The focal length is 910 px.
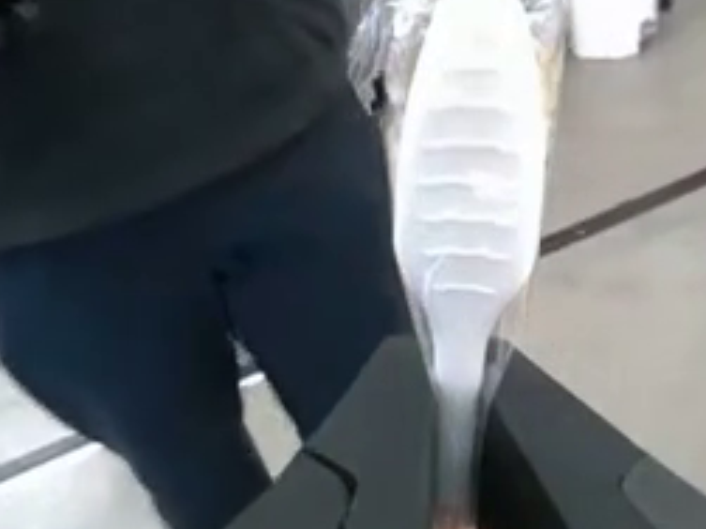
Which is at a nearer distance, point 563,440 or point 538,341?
point 563,440

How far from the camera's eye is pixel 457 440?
0.291ft

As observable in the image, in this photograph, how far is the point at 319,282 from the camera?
0.80m

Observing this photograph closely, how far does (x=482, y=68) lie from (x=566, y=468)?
0.04 m

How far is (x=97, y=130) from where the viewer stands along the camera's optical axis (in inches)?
25.84

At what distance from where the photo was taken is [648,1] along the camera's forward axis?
3134mm

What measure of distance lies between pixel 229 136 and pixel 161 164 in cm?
5.5

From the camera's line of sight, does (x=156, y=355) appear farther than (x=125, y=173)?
Yes

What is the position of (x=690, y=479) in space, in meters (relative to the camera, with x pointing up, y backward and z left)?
(-0.380, -1.632, -0.599)

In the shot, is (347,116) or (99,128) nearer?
(99,128)

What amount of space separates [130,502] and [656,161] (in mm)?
1701

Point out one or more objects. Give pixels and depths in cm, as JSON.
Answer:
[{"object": "wrapped toothbrush", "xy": [465, 173], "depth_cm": 9.2}]

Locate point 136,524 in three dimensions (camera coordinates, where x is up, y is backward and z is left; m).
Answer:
(-0.509, -1.822, 0.425)

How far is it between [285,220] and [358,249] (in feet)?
0.25

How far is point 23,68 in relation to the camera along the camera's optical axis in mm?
620

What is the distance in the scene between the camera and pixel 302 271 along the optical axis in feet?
2.59

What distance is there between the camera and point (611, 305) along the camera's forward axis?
209.9 centimetres

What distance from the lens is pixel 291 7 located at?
693mm
